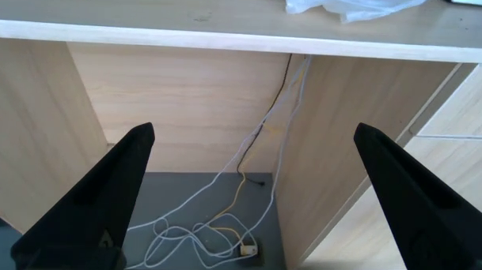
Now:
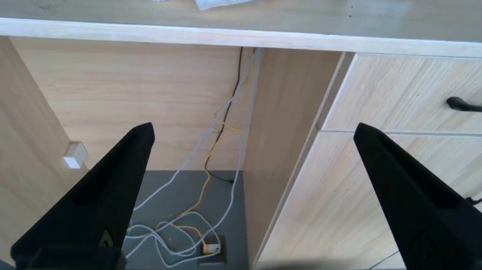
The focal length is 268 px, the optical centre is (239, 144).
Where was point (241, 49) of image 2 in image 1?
[290, 55]
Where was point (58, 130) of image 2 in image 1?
[100, 132]
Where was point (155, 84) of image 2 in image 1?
[200, 88]
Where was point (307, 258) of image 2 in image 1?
[352, 259]
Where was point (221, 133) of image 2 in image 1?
[257, 135]
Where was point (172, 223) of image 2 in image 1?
[208, 225]
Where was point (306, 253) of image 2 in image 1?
[353, 254]
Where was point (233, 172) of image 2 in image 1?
[268, 174]
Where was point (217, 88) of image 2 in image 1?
[260, 92]
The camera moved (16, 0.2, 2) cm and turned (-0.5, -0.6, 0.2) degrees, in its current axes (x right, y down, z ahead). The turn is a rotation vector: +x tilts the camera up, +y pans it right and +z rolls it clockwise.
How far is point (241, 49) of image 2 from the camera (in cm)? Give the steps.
Same point in image 1: (290, 55)
Lens distortion: small
Without the rotation = (290, 55) rotated by (0.5, 0.6, -0.2) degrees = (293, 52)
Parallax in x = 293 - 241 = 52 px
Pixels from centre = 293 - 239 = 54 px
Depth = (focal length · move right - pixels from centre · move ahead) / parallax = (268 · 16 - 54 · 2) / 52 = (4288 - 108) / 52 = 4180 / 52 = 80.4 cm
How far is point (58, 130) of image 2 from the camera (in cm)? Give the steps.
Same point in image 1: (100, 132)
Lens distortion: small
Without the rotation = (100, 132) rotated by (0.5, 0.6, -0.2) degrees = (103, 130)
Parallax in x = 103 - 58 = 45 px
Pixels from centre = 103 - 239 = -136 px
Depth = (focal length · move right - pixels from centre · move ahead) / parallax = (268 · 16 - (-136) · 2) / 45 = (4288 - (-272)) / 45 = 4560 / 45 = 101.3 cm
